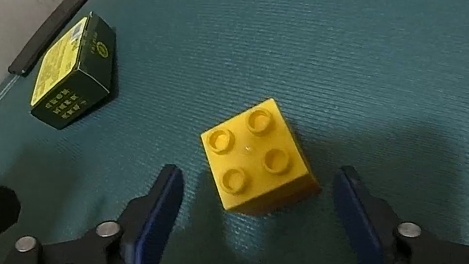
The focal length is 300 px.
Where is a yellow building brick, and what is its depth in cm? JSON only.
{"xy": [259, 156], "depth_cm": 9.9}
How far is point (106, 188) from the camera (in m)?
0.148
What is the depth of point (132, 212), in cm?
8.2
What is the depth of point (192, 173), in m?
0.140
